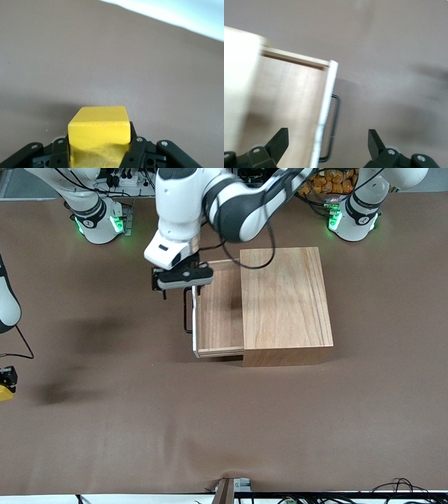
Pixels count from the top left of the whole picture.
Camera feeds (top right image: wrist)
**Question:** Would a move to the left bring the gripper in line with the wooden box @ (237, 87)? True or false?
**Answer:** True

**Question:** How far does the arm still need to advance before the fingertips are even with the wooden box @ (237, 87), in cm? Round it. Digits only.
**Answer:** 8

